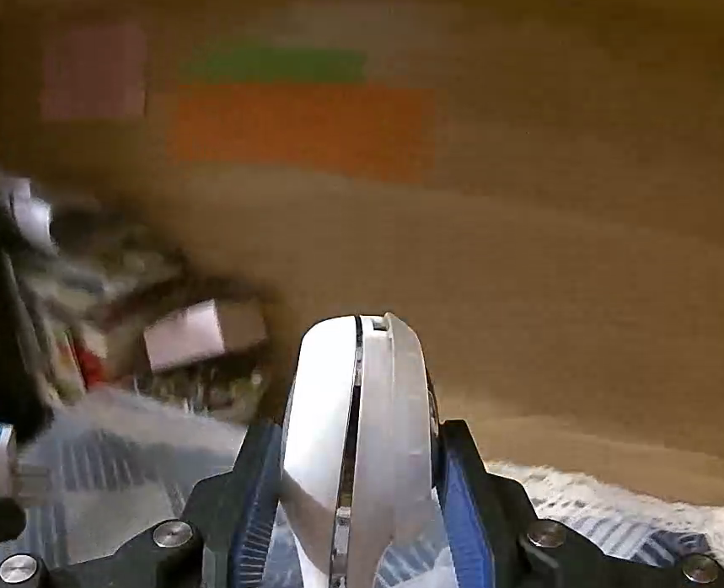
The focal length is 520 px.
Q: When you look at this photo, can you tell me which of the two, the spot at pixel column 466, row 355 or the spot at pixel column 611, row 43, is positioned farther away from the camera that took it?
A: spot at pixel column 466, row 355
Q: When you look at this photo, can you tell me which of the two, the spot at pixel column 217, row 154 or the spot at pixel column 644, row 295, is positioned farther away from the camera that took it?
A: spot at pixel column 217, row 154
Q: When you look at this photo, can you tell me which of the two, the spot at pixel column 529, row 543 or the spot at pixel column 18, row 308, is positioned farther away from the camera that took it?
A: spot at pixel column 18, row 308
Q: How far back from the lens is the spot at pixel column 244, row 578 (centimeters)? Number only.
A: 7.8
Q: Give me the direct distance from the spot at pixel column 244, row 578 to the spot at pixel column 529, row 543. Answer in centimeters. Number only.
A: 4.8
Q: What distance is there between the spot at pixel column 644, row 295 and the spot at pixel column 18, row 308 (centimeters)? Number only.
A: 45.4
